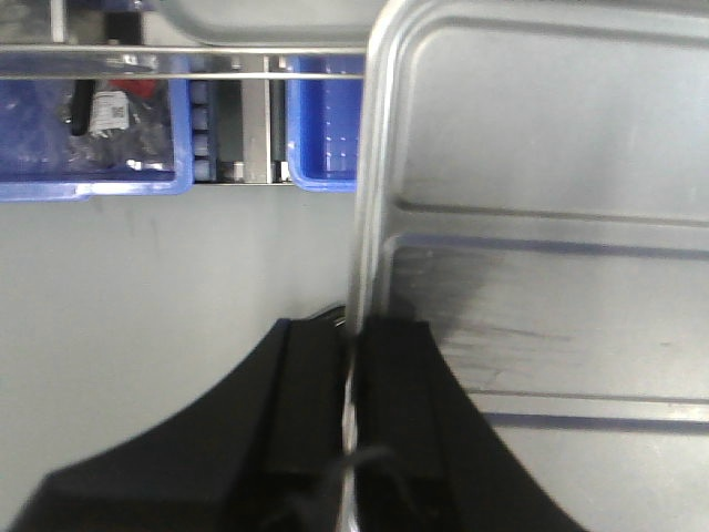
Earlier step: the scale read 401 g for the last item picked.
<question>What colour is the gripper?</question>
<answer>The gripper is black.</answer>
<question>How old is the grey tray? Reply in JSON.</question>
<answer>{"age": null, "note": "can't tell from the photo"}</answer>
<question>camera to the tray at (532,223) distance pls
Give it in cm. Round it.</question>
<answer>12 cm</answer>
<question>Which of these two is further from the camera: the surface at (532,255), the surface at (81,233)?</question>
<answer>the surface at (81,233)</answer>
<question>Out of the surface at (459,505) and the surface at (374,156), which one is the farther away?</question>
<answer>the surface at (374,156)</answer>
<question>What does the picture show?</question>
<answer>A dark gripper is at the rim of a grey divided tray, with blue bins on a rack and a grey floor beyond it.</answer>
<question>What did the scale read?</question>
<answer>401 g</answer>
